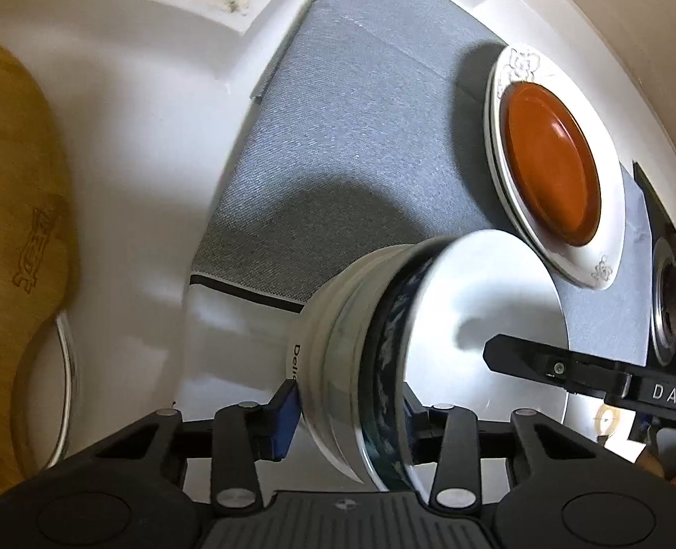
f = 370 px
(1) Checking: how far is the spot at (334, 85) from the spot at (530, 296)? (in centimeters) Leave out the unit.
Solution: 16.2
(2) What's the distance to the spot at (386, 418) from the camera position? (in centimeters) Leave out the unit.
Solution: 10.2
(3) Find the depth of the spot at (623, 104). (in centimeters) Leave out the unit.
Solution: 40.9
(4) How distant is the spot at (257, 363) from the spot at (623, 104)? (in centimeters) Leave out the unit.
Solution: 62.0
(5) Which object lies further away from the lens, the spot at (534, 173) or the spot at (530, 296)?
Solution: spot at (534, 173)
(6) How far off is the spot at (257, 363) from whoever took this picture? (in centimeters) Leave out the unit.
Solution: 17.9
